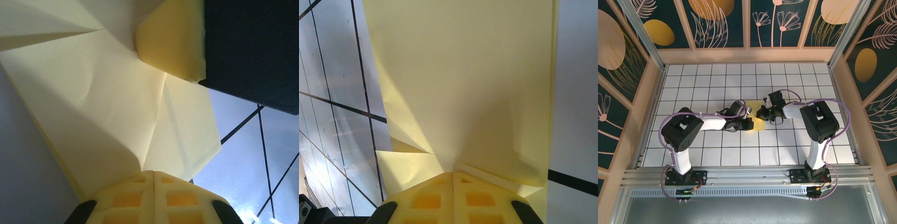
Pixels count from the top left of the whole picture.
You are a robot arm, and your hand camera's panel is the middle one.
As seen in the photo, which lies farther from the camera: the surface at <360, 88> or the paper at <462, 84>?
the surface at <360, 88>
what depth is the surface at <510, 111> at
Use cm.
approximately 7 cm
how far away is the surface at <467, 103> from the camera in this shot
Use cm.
approximately 8 cm
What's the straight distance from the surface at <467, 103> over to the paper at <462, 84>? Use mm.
approximately 8 mm
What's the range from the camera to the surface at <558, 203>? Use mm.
approximately 62 mm
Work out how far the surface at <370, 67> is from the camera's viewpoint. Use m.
approximately 0.13 m
